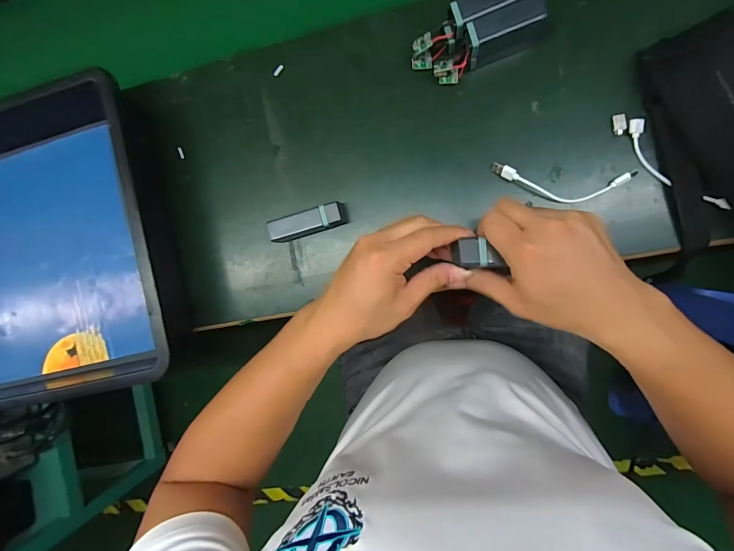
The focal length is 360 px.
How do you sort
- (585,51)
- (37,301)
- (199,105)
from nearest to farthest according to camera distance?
1. (585,51)
2. (199,105)
3. (37,301)

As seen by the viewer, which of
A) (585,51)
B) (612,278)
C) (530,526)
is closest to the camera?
(530,526)

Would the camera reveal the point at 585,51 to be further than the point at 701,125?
Yes

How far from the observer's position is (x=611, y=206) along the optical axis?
1.251 feet

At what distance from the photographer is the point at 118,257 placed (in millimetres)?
503

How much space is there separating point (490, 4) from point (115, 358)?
2.048 ft

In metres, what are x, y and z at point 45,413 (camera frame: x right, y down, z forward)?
(-0.790, 0.339, 0.934)

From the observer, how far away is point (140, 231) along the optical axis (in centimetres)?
41.6

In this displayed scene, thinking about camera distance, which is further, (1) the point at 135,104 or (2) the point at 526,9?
(1) the point at 135,104

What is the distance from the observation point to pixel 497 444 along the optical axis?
276mm

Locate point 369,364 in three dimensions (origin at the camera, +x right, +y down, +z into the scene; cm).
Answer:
(0.5, 13.9, 58.0)

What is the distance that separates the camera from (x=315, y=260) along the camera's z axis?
1.495 ft

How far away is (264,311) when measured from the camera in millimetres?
470

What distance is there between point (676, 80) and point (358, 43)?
1.101 feet

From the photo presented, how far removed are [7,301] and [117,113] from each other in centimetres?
34.8

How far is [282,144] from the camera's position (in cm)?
45.4

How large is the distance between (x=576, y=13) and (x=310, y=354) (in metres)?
0.452

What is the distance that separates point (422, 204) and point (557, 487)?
1.001 ft

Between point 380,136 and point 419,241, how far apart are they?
0.653ft

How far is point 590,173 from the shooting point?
1.280 feet

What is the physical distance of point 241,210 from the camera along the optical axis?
472 mm

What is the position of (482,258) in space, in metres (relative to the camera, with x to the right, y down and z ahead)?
(0.098, -0.015, 0.306)

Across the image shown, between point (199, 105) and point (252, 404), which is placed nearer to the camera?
point (252, 404)
